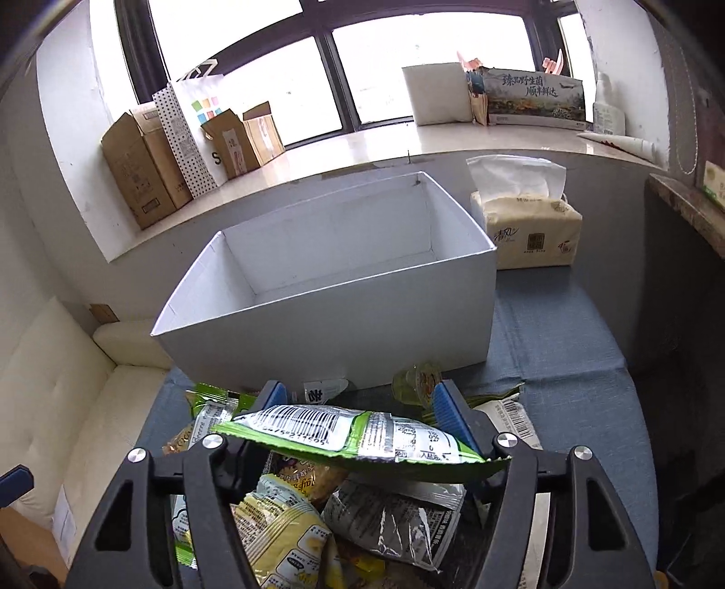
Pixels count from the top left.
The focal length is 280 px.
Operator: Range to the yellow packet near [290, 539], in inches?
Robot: The depth is 3.9 in.
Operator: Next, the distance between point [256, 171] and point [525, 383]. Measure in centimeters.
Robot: Somewhere around 77.9 cm.
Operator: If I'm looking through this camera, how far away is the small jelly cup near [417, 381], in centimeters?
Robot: I'd say 20.9 cm.
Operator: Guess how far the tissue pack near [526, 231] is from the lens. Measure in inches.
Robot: It's roughly 10.7 in from the lens.
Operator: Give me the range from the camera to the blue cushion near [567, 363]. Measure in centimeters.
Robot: Depth: 20.4 cm.
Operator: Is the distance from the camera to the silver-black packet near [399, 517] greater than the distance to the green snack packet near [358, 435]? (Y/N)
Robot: Y.
